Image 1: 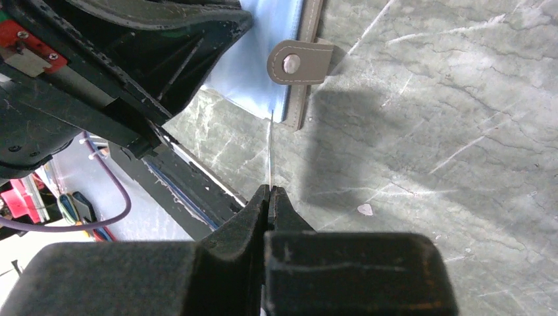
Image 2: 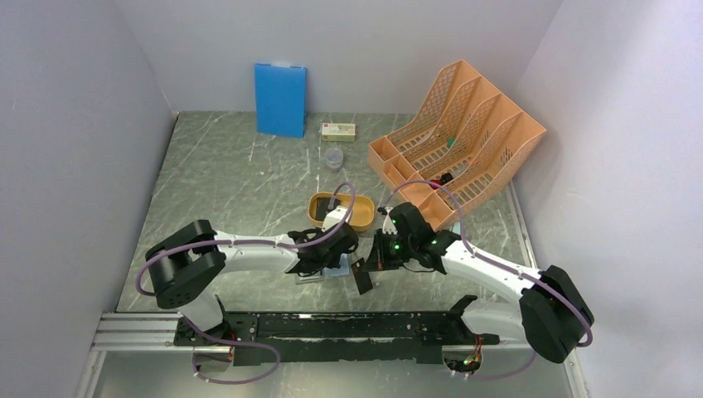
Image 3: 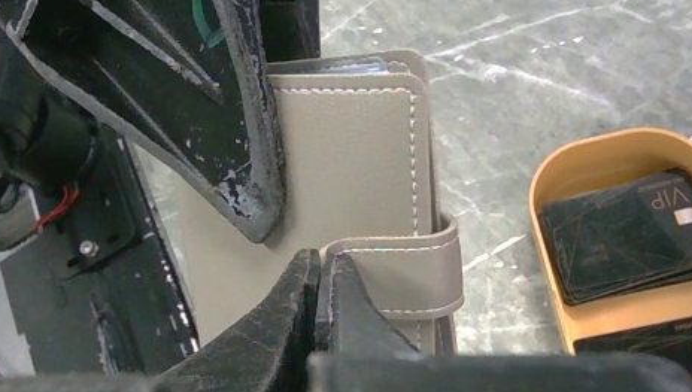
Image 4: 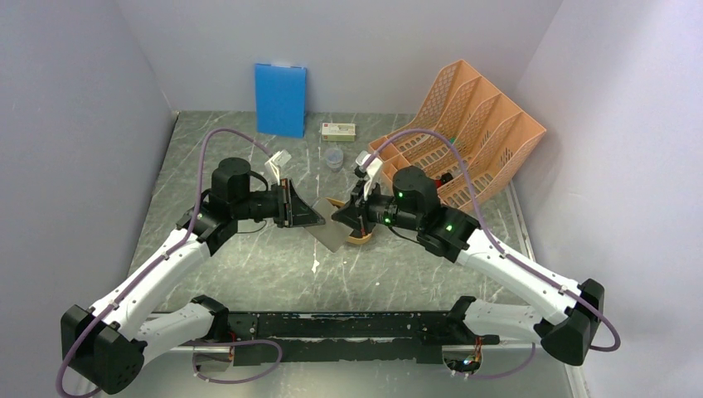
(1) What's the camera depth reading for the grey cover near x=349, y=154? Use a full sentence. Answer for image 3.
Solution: The distance between the lens and the grey cover near x=349, y=154 is 154 millimetres.
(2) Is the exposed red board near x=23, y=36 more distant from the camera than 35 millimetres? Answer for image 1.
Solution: Yes.
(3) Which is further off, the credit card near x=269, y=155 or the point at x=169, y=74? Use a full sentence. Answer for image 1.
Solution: When the credit card near x=269, y=155 and the point at x=169, y=74 are compared by camera distance, the farther is the credit card near x=269, y=155.
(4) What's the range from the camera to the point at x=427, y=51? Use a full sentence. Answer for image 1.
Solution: The point at x=427, y=51 is at a depth of 133 millimetres.
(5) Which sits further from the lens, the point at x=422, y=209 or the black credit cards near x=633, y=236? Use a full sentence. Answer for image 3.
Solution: Looking at the black credit cards near x=633, y=236 and the point at x=422, y=209, the one further back is the black credit cards near x=633, y=236.
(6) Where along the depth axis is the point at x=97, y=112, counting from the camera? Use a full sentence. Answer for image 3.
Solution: From where the picture was taken, the point at x=97, y=112 is about 165 millimetres away.
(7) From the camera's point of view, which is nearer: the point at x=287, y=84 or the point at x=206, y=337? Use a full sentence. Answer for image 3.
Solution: Of the point at x=287, y=84 and the point at x=206, y=337, the lower depth value goes to the point at x=287, y=84.
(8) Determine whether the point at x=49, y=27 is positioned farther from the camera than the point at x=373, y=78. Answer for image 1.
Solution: No.
